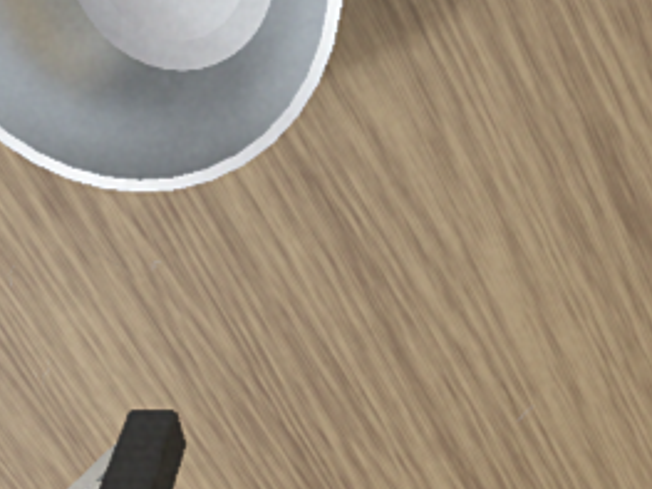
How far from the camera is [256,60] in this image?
247mm

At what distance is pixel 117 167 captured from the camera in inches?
9.42

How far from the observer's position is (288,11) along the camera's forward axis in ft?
0.784

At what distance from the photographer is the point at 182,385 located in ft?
0.985

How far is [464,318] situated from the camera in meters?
0.268

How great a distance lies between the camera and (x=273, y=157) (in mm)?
265

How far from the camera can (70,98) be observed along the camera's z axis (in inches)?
9.95

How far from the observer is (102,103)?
0.836 feet
